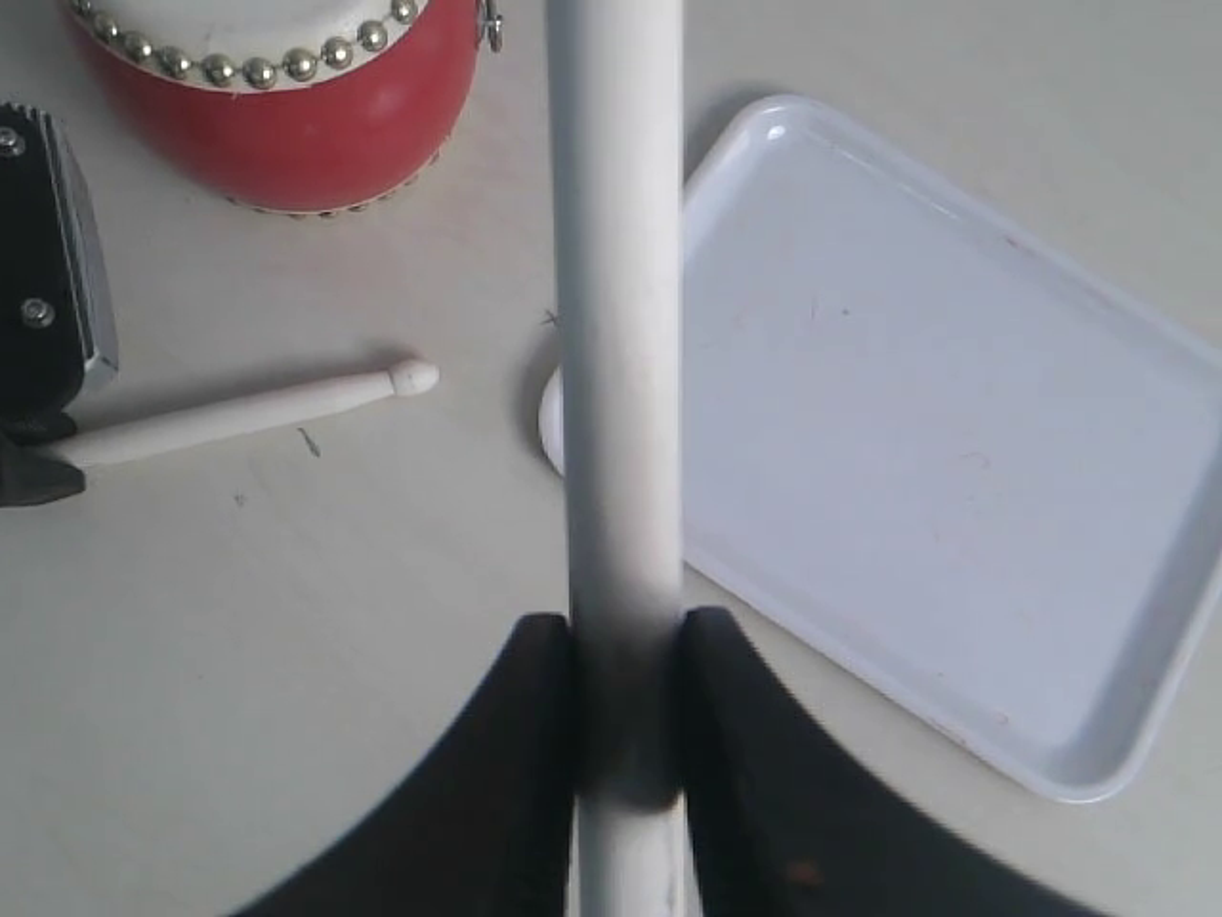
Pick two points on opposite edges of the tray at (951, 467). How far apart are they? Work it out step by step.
Physical size ≈ 19.8 cm
Edges: (808, 642), (1053, 255)
Size in the image = √((1053 − 808)² + (642 − 255)²) = 458 px
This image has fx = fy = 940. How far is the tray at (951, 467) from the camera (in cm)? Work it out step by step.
Depth = focal length × physical size / size in the image = 940 × 19.8 / 458 = 40.6 cm
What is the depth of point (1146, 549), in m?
0.381
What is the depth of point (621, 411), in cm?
10.1
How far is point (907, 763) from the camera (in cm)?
35.7
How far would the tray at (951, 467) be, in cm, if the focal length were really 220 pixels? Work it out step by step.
Depth = focal length × physical size / size in the image = 220 × 19.8 / 458 = 9.5 cm
